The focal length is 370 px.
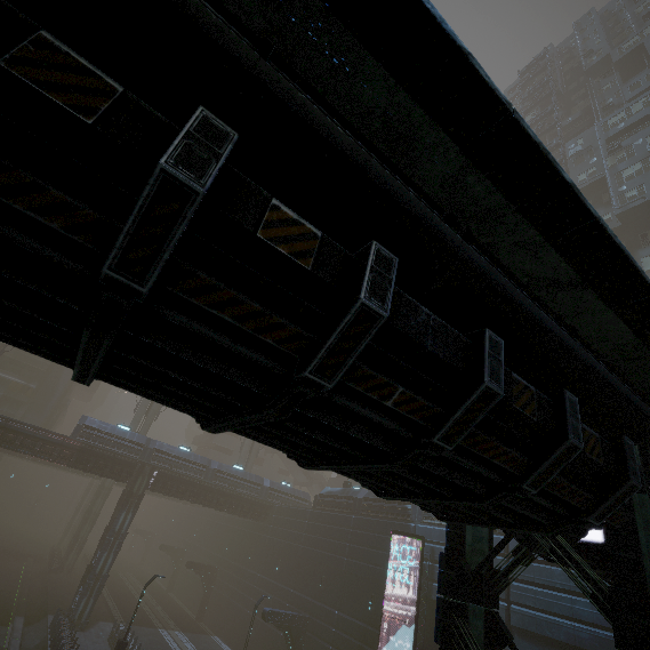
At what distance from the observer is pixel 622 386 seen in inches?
172

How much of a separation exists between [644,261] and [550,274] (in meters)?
40.8

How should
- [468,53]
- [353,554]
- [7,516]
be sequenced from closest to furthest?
[468,53] < [353,554] < [7,516]

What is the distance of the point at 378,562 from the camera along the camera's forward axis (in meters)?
23.5

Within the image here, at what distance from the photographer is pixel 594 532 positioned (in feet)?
20.0

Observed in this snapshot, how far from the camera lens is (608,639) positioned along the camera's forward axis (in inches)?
542

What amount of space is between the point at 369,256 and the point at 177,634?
42.2 m

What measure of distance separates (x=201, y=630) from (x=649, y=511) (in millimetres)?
42898

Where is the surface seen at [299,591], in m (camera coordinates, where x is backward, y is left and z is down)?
(-28.45, 2.05, 21.22)

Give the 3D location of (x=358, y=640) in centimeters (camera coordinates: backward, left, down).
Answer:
(-2214, -202, 1958)

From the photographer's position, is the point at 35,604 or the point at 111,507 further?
the point at 111,507

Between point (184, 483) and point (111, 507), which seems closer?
point (184, 483)

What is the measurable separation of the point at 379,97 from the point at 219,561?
4815 cm

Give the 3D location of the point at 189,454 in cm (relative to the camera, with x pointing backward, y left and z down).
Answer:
(-3378, 1282, 1218)

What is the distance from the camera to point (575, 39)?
59147mm

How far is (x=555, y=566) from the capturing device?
16299mm

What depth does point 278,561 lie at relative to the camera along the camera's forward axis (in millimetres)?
31907

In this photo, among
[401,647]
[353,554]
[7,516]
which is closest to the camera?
[401,647]

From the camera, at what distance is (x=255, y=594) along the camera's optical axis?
32.0m

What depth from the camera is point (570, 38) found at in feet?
198

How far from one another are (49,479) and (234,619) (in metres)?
60.6

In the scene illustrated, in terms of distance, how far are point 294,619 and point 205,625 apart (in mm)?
17716

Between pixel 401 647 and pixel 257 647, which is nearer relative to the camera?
pixel 401 647
